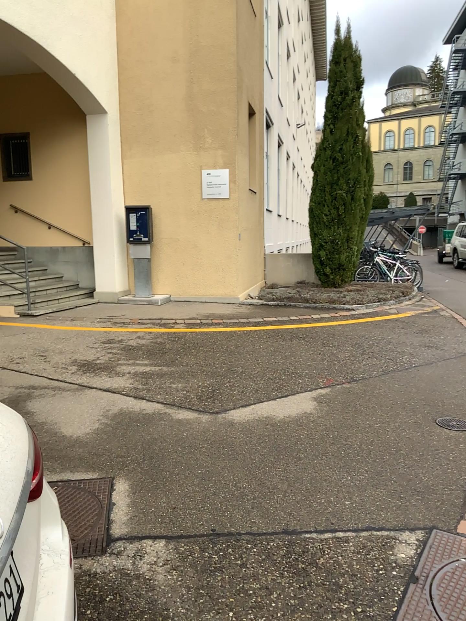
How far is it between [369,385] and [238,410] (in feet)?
4.59

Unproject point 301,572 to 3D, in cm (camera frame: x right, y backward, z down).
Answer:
(31, -229, 119)

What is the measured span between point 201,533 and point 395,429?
1908 mm

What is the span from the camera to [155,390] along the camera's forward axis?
482cm

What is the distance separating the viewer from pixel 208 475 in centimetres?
315

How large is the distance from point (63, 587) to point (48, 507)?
0.26m

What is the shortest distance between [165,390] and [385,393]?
203 centimetres

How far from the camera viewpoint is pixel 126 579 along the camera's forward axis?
2.23 meters

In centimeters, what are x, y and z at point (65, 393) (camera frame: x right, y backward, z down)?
(-152, -472, 82)

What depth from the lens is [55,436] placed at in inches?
142

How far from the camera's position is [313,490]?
298cm

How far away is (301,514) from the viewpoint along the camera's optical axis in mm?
2740

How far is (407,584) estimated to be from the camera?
2232 millimetres

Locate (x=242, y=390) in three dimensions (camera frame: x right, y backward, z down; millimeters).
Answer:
(102, -4906, 826)

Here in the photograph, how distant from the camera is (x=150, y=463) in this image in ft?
10.8

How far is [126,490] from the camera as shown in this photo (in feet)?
9.69

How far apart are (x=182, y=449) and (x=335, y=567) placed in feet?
4.73

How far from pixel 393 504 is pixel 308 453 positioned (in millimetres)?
722
